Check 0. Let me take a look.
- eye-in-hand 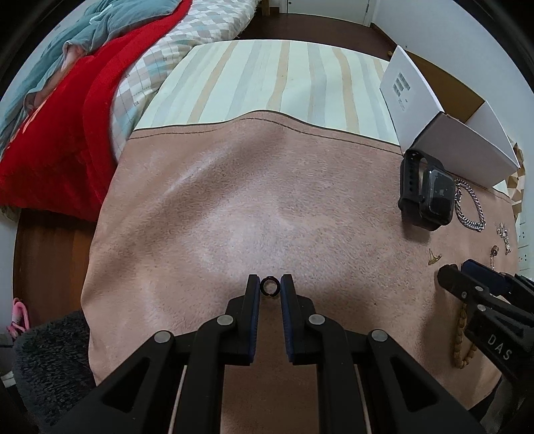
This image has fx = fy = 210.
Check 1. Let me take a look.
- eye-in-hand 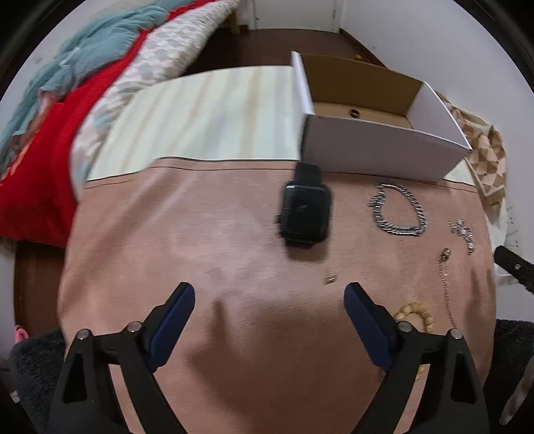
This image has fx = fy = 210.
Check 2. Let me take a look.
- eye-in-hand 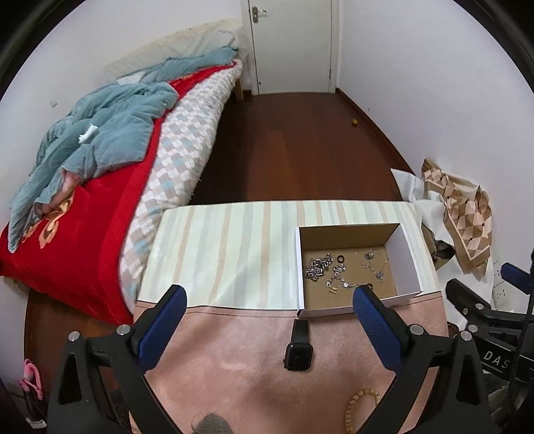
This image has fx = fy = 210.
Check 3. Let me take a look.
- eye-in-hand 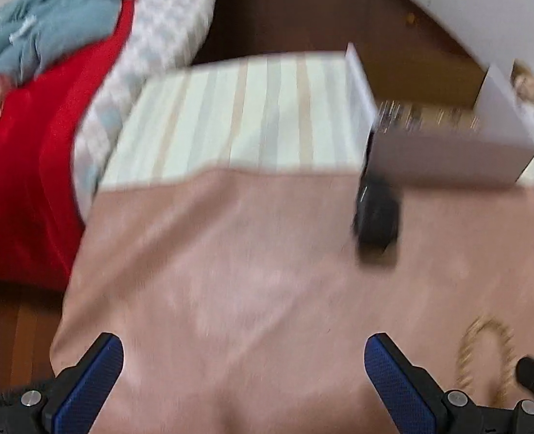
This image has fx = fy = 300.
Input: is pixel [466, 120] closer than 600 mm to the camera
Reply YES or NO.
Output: YES
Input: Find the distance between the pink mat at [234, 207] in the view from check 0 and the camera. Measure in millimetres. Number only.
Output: 147
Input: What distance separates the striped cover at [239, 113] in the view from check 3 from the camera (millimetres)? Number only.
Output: 331
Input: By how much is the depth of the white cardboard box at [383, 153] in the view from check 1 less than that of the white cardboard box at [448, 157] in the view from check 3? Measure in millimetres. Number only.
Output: 68
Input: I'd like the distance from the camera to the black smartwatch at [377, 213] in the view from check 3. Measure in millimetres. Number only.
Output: 197
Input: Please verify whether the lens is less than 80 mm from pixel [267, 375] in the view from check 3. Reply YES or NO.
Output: NO
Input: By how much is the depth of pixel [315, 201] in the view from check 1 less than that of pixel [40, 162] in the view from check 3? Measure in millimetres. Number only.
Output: 160
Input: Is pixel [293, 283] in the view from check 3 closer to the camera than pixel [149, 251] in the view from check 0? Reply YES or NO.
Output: NO
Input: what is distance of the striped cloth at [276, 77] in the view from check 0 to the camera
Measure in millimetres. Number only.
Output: 190
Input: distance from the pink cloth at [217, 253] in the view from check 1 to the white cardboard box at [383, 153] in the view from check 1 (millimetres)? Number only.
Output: 168
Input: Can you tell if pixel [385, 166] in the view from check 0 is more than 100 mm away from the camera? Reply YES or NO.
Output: YES
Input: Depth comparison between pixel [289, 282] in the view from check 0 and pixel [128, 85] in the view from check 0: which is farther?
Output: pixel [128, 85] in the view from check 0
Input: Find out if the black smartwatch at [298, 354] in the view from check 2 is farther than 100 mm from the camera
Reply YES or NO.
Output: YES
